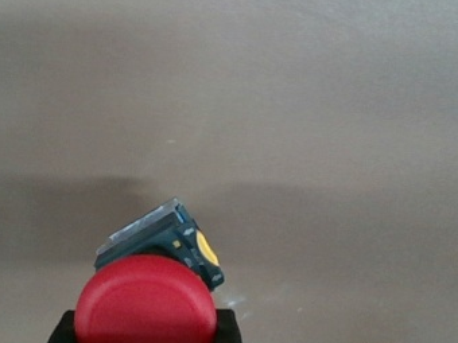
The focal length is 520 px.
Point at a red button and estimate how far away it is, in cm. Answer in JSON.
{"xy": [146, 312], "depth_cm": 13.6}
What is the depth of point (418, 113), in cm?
24.4
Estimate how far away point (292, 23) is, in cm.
22.9
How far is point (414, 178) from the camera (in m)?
0.252
